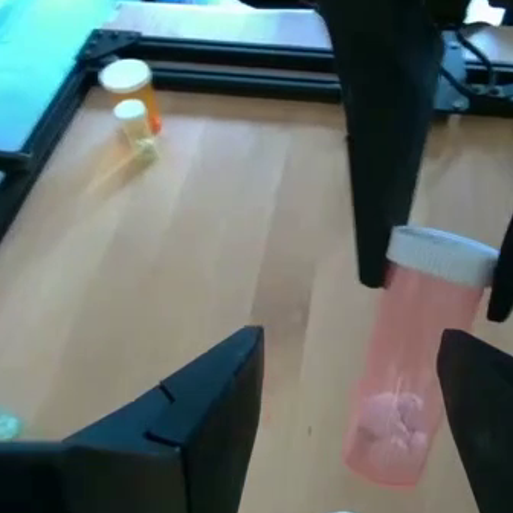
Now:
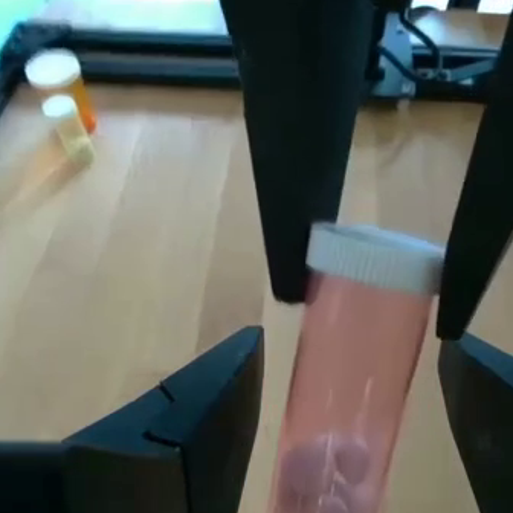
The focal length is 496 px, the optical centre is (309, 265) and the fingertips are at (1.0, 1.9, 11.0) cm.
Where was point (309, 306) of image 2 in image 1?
[386, 290]
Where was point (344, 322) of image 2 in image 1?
[412, 305]
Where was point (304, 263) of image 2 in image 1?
[384, 257]
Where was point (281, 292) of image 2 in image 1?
[366, 279]
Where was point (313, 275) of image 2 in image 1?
[390, 267]
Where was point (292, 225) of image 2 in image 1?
[376, 225]
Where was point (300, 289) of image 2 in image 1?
[380, 277]
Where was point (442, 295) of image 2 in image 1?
[493, 288]
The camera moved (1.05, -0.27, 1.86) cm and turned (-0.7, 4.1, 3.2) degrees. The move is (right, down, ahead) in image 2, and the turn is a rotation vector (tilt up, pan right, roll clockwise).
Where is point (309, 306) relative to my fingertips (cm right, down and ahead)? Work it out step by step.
Match in image 1: (386, 290)
Lens distortion: small
Corrected for the turn = (386, 290) rotated by (0.7, -4.1, -3.2) degrees = (351, 280)
Parallax in x = 351 − 309 = 42 px
Pixels from centre = 351 − 309 = 42 px
Depth = (focal length × move right − pixels from centre × move ahead) / parallax = (496 × 1.05 − 42 × 1.86) / 42 = (520.8 − 78.12) / 42 = 442.68 / 42 = 10.5 cm
Right of the camera = (x − centre x) × depth / focal length = (309 − 309) × 10.5 / 496 = 0.0 cm
Down from the camera = (y − centre y) × depth / focal length = (306 − 265) × 10.5 / 496 = 0.9 cm
Offset = (right, down, depth) − fingertips = (0.0, 0.9, 10.5) − (1.0, 1.9, 11.0) = (-1.0, -1.0, -0.5) cm
Between the fingers? maybe
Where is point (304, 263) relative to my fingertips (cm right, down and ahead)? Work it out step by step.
Match in image 1: (384, 257)
Lens distortion: small
Corrected for the turn = (384, 257) rotated by (0.7, -4.1, -3.2) degrees = (347, 248)
Parallax in x = 347 − 304 = 43 px
Pixels from centre = 347 − 309 = 38 px
Depth = (focal length × move right − pixels from centre × move ahead) / parallax = (496 × 1.05 − 38 × 1.86) / 43 = (520.8 − 70.68) / 43 = 450.12 / 43 = 10.5 cm
Right of the camera = (x − centre x) × depth / focal length = (304 − 309) × 10.5 / 496 = -0.1 cm
Down from the camera = (y − centre y) × depth / focal length = (263 − 265) × 10.5 / 496 = 0.0 cm
Offset = (right, down, depth) − fingertips = (-0.1, 0.0, 10.5) − (1.0, 1.9, 11.0) = (-1.1, -1.9, -0.5) cm
Between the fingers? no
